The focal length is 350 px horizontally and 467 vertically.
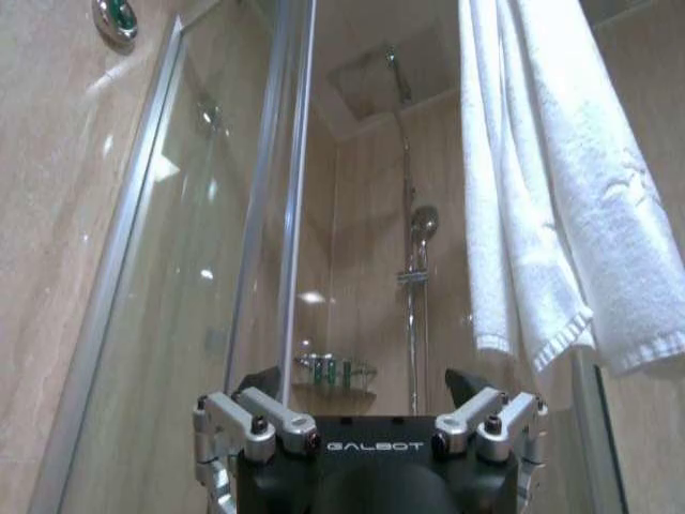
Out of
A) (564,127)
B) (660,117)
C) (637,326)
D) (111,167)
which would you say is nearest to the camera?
(637,326)

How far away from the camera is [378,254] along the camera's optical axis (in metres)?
1.325

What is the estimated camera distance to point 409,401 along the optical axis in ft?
3.653

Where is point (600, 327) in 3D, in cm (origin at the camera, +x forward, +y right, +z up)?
(41.9, 30.6, -5.9)

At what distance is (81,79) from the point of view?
0.713m

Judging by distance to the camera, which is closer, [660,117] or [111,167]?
[111,167]

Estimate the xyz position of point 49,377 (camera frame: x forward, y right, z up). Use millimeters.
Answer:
(601, -516, -150)

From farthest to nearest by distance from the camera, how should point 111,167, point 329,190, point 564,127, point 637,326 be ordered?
point 329,190, point 111,167, point 564,127, point 637,326

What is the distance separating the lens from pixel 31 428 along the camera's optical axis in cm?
57.3

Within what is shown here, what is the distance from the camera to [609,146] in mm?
442

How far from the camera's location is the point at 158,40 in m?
0.874

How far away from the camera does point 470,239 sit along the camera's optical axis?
21.54 inches

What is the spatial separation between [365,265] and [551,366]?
947mm

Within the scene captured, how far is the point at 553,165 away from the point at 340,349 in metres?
0.936

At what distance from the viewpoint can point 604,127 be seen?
0.455 meters

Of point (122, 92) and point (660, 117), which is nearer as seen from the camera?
point (122, 92)

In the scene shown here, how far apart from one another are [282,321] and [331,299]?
0.913 meters

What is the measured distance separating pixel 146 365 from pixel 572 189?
0.717 meters

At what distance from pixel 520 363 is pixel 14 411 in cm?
78.0

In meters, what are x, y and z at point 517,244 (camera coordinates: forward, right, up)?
(0.482, 0.235, 0.018)

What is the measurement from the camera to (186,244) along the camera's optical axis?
0.745 metres

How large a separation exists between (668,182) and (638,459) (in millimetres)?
590

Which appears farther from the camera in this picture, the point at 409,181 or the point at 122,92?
the point at 409,181
